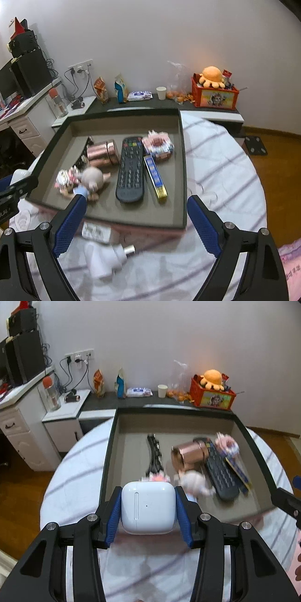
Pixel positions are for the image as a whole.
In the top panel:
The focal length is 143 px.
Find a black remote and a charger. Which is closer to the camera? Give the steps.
Black remote: at (130, 169), depth ≈ 24.4 cm
Charger: at (96, 232), depth ≈ 16.0 cm
Compare the depths: 16.0 < 24.4
Closer: charger
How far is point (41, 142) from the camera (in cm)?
97.1
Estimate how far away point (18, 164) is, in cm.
142.1
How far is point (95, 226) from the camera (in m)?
0.164
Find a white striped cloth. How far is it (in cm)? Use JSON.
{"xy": [219, 167], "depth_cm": 23.3}
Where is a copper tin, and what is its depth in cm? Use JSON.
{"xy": [103, 152], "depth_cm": 24.7}
